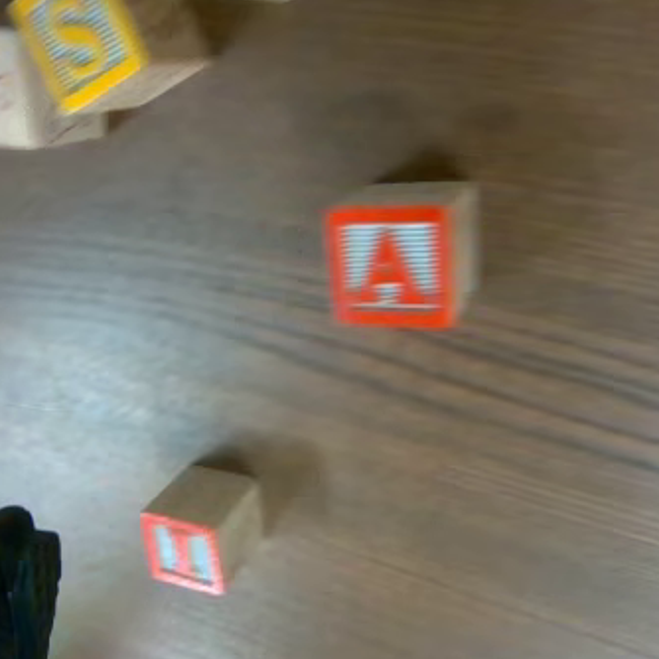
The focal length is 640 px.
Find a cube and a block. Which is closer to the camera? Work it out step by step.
Cube: pixel (200, 519), depth ≈ 21.4 cm
Block: pixel (105, 20), depth ≈ 15.6 cm
Comparison: 15.6 < 21.4
Closer to the camera: block
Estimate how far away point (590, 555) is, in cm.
19.8
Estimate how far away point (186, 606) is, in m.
0.279
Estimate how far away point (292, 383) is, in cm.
21.4
